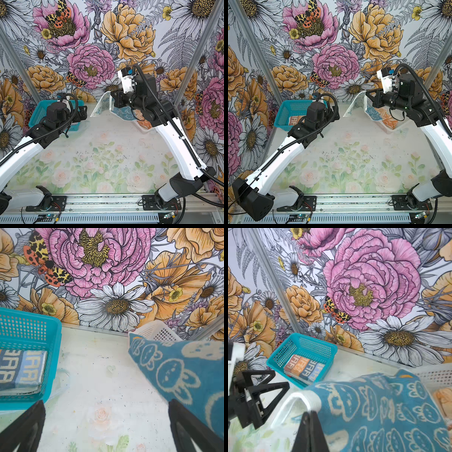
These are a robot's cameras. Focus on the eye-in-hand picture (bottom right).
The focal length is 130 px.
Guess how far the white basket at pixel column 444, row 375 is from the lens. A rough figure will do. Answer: 52 centimeters.
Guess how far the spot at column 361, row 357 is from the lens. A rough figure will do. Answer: 70 centimeters.
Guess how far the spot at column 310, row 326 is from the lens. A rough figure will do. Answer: 85 centimeters.
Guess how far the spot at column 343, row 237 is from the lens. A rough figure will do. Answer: 42 centimeters.
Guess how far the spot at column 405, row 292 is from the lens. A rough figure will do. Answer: 46 centimeters.
